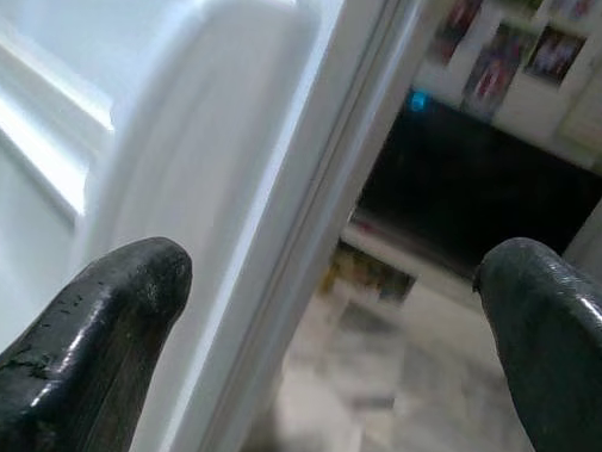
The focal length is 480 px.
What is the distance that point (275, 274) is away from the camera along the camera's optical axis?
11.12 inches

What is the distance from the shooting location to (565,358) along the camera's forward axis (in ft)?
0.239

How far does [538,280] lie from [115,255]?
2.94 inches

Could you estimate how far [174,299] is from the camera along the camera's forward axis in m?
0.089

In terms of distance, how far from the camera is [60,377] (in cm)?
5.9

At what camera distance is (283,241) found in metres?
0.275

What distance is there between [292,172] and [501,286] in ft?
0.583

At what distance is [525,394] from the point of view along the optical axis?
8.4 centimetres

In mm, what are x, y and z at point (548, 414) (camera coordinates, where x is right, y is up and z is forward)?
(40, -30, 77)

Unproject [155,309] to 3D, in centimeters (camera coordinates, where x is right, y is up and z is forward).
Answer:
(-2.4, -1.4, 8.0)

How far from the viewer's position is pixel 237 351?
0.297 metres

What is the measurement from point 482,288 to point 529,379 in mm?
25

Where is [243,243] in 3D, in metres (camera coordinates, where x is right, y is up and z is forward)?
(-0.033, -0.010, 0.274)

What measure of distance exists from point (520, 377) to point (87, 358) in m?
0.071

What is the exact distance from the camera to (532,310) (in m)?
0.082

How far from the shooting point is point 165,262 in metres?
0.093
